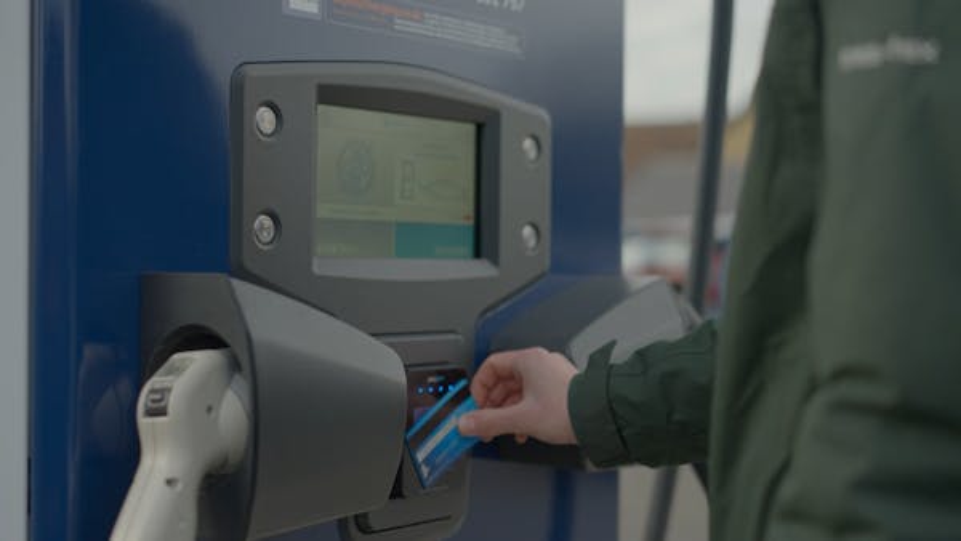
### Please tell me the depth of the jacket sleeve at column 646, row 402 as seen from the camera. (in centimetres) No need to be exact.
It's roughly 152 centimetres from the lens.

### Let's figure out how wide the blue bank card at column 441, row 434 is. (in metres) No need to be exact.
That'd be about 0.05 metres.

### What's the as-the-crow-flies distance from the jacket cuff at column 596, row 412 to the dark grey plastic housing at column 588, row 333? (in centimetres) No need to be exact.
Somewhere around 12 centimetres.

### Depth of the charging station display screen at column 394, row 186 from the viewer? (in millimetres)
I'd estimate 1568 millimetres.

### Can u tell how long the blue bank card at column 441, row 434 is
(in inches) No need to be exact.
It measures roughly 4 inches.

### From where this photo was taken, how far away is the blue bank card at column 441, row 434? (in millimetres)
Roughly 1537 millimetres.

